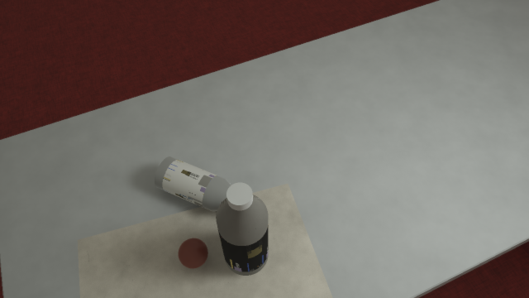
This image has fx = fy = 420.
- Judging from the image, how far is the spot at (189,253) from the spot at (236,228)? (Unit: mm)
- About 124 mm
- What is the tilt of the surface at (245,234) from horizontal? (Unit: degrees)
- About 62 deg
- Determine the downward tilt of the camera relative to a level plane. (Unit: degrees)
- About 54 deg
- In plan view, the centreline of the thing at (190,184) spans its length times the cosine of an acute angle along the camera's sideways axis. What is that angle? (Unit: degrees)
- About 25 deg
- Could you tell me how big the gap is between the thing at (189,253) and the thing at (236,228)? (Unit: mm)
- About 22 mm
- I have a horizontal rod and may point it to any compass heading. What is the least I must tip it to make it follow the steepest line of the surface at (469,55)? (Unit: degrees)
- About 0 deg
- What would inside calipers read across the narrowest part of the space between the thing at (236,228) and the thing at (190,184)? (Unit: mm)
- About 21 mm
